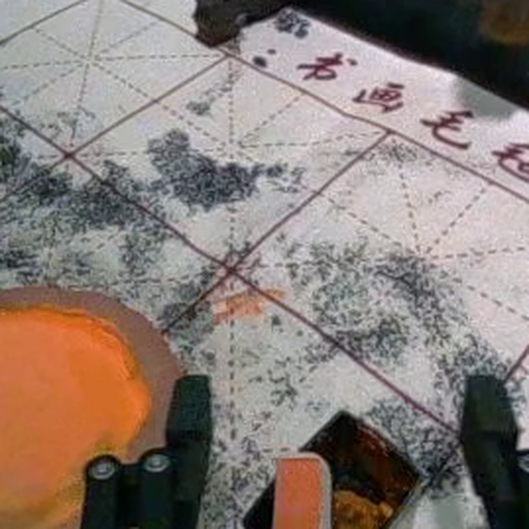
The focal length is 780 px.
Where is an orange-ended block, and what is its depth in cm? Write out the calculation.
Location: (301, 506)
Endpoints: (274, 507), (331, 507)
Apparent span = 331 - 274 = 57 px
True span ~ 1.1 cm
Depth = focal length * true span / apparent span = 780 * 1.1 / 57 = 15.1 cm
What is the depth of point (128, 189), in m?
0.318
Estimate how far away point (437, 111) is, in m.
0.347
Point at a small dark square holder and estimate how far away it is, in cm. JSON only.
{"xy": [380, 467], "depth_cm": 19.7}
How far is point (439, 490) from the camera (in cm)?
22.4
